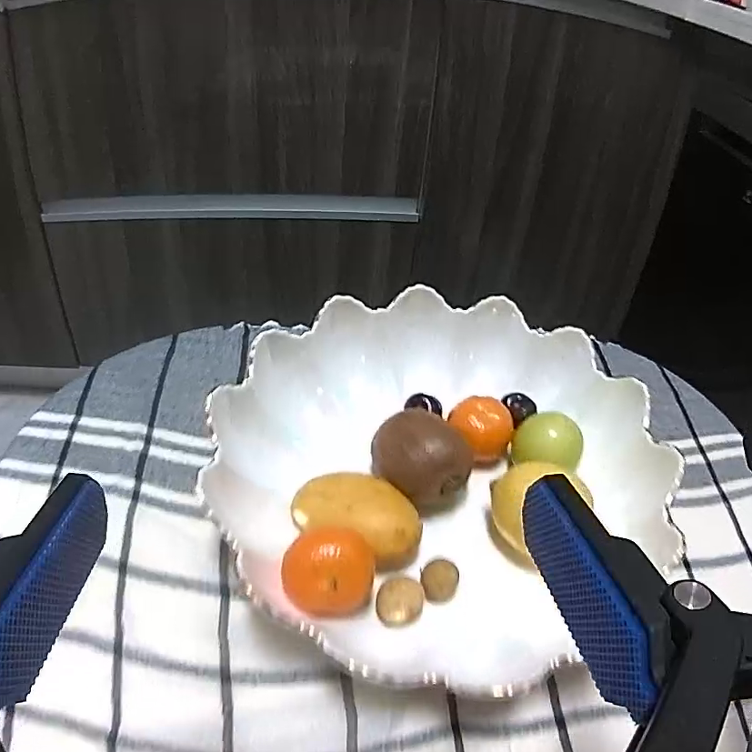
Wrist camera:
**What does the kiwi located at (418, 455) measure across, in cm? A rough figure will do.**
Just about 6 cm.

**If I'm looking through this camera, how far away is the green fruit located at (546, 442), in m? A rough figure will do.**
The camera is 0.32 m from the green fruit located at (546, 442).

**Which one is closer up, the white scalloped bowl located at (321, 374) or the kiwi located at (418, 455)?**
The closer one is the kiwi.

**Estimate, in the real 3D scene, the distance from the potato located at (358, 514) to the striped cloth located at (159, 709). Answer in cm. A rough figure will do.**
Around 15 cm.

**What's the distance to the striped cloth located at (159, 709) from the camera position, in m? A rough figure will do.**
0.23 m.

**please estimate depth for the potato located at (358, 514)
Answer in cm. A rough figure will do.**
Somewhere near 29 cm.

